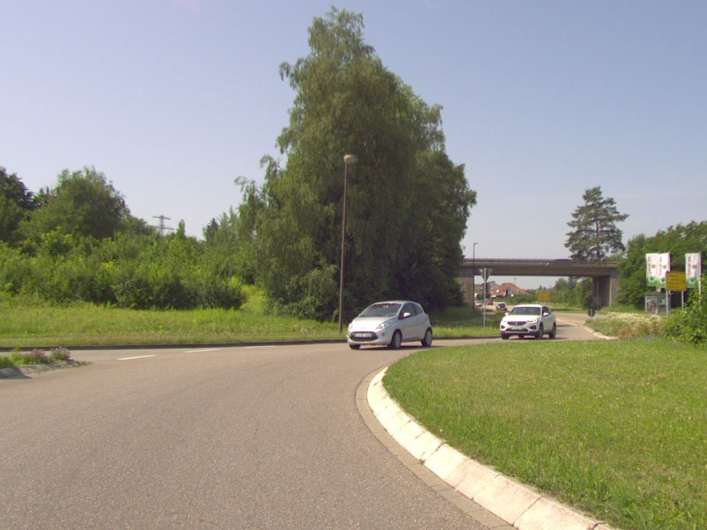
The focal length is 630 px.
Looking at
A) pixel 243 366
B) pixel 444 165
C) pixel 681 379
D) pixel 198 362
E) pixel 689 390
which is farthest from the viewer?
pixel 444 165

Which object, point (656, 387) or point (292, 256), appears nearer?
point (656, 387)

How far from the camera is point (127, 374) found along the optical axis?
12599 mm

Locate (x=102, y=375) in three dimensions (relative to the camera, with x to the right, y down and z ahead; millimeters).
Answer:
(-4862, 2092, 12431)

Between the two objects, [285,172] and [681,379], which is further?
[285,172]

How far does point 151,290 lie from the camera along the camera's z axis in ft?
121

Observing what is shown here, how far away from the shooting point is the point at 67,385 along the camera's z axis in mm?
11106

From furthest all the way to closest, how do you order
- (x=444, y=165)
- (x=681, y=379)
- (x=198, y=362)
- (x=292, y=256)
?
(x=444, y=165) > (x=292, y=256) > (x=198, y=362) > (x=681, y=379)

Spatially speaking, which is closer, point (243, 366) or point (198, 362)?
point (243, 366)

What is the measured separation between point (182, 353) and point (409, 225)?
28576 millimetres

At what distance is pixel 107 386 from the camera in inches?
414

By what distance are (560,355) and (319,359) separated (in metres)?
5.46

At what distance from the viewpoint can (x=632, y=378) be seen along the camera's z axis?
27.8ft

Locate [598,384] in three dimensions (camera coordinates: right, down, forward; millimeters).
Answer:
(3150, 1489, 7968)

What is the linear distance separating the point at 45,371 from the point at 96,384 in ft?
11.5

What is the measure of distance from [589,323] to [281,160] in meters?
26.2

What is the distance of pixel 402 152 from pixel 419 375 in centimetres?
3032

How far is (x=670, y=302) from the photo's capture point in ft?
230

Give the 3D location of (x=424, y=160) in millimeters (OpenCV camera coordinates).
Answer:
(5064, -7220, 44644)

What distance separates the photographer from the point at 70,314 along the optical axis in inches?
1275

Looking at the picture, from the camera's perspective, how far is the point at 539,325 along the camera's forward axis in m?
28.4

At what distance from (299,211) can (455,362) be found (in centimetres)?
2661

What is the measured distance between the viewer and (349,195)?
119ft
